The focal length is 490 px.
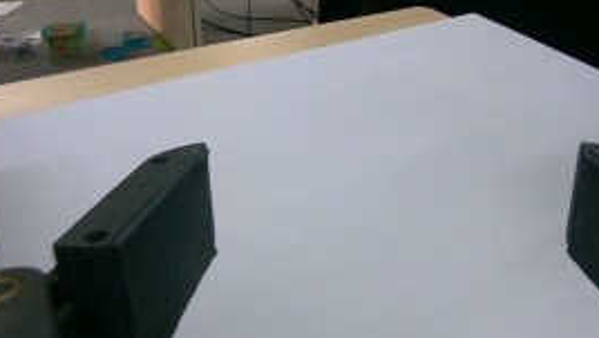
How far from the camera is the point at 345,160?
15.34 inches

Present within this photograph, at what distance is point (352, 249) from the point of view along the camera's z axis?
0.316m

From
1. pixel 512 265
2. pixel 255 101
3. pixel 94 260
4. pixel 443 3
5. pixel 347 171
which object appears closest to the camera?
pixel 94 260

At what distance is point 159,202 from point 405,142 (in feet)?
1.158

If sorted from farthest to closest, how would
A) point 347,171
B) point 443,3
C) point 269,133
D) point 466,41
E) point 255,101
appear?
point 443,3 > point 466,41 > point 255,101 > point 269,133 > point 347,171

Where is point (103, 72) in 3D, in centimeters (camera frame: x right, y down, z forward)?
(-20.1, -10.1, 52.3)

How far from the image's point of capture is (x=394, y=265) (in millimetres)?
307

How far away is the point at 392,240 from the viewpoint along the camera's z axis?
0.322 m

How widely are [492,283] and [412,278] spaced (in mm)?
51

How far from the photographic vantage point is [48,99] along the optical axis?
0.471m

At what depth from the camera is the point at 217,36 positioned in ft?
6.787

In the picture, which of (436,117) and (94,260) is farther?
(436,117)

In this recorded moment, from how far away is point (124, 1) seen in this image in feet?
7.626

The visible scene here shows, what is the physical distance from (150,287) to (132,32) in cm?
220.4

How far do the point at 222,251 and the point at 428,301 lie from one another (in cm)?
12.9

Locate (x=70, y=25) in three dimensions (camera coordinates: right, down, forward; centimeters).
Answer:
(-87.0, -55.1, 192.2)

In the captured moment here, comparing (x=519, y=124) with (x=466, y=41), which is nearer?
(x=519, y=124)

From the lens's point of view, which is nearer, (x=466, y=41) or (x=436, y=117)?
(x=436, y=117)

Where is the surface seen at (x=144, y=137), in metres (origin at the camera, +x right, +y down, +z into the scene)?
(-0.122, -0.026, 0.401)

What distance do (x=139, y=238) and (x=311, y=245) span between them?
25.0 cm

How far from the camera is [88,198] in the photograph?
34.5 cm

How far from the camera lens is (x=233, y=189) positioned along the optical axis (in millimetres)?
358

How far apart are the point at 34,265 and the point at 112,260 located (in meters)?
0.267
